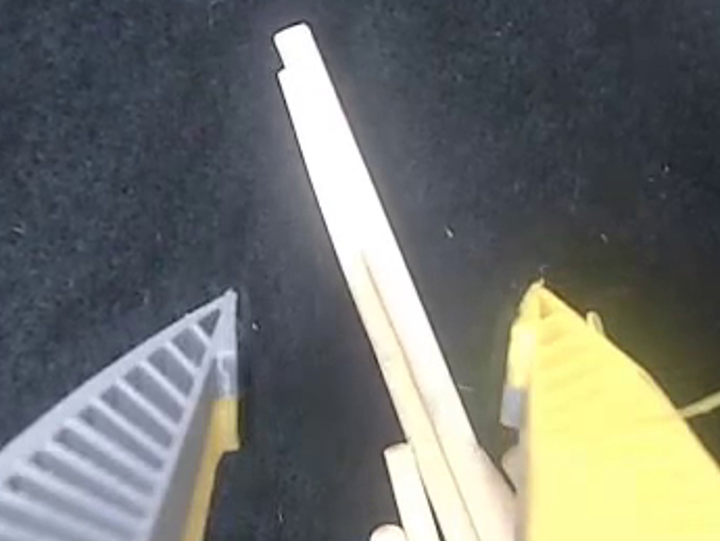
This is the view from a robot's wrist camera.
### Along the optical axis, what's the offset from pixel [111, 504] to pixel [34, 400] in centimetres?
Compared with pixel [111, 504], pixel [34, 400] is farther from the lens by 6.7cm.

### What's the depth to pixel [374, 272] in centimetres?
Pixel [374, 272] has a depth from the camera of 15.9cm.

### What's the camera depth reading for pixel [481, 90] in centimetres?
The camera sees pixel [481, 90] at a depth of 16.0cm.

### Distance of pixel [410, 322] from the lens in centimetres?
The distance between the lens and pixel [410, 322] is 16.0cm.

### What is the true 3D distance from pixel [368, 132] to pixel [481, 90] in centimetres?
In the real scene, pixel [368, 132] and pixel [481, 90] are separated by 2.1cm, point to point.

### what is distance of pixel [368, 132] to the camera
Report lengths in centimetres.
The camera is separated from pixel [368, 132] by 15.9cm.

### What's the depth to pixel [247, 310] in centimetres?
The distance from the camera to pixel [247, 310] is 16.0cm.

